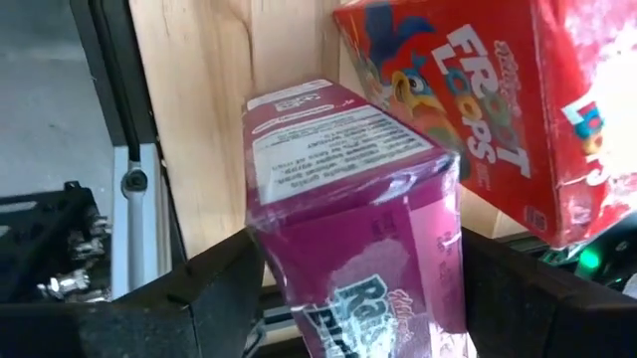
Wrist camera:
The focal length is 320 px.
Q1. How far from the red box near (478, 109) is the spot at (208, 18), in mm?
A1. That's roughly 121 mm.

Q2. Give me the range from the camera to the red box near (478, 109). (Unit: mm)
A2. Somewhere near 91 mm.

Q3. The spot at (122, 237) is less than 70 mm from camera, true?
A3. No.

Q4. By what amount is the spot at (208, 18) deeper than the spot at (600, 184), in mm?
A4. My estimate is 66 mm.

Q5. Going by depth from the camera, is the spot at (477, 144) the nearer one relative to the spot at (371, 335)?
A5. No.

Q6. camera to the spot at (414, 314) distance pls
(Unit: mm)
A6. Approximately 77 mm.

